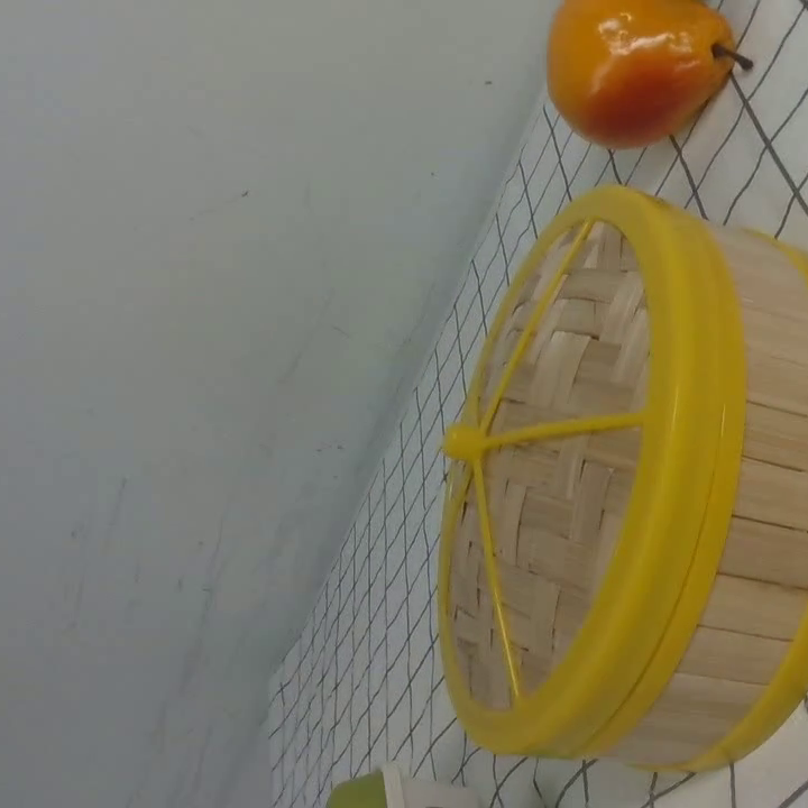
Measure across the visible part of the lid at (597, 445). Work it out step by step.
Real span ≈ 21.3 cm
Edges: (476, 740), (692, 218)
Span in pixels = √((692 - 476)² + (740 - 218)²) = 565 px
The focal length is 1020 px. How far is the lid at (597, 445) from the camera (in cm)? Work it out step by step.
Distance = focal length × real span / span in pixels = 1020 × 21.3 / 565 = 38.5 cm
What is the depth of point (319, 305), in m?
0.873
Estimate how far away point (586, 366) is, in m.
0.368
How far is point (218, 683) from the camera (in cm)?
108.1
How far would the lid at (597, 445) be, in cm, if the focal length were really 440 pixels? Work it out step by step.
Distance = focal length × real span / span in pixels = 440 × 21.3 / 565 = 16.6 cm
